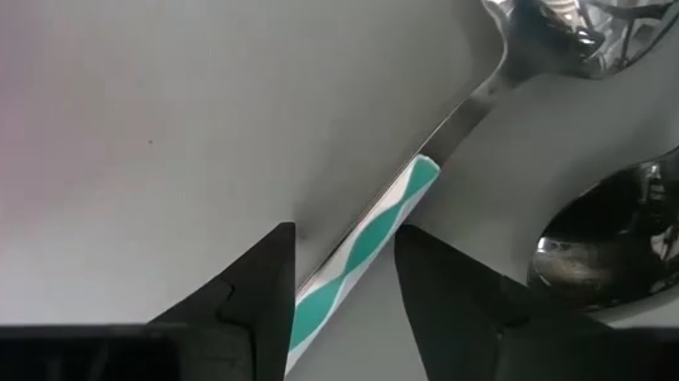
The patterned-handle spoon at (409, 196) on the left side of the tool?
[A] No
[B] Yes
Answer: [A]
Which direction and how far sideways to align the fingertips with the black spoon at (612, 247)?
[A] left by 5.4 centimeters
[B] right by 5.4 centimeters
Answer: [B]
